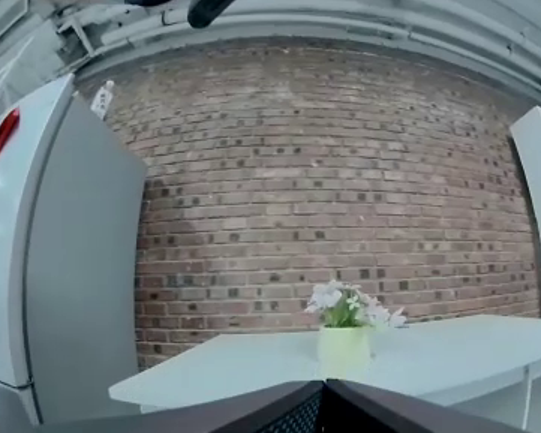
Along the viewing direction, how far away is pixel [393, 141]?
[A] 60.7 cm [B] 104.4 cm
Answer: [B]
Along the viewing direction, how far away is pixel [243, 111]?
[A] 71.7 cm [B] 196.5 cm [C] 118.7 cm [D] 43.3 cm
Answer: [C]
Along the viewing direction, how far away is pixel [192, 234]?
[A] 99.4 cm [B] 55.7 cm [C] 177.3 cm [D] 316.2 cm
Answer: [A]
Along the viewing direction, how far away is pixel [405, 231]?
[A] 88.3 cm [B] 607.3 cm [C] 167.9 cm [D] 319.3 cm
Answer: [A]
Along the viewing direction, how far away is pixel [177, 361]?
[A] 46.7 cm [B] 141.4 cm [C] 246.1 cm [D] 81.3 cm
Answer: [A]
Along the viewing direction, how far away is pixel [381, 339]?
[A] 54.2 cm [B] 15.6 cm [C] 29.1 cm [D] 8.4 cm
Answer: [A]
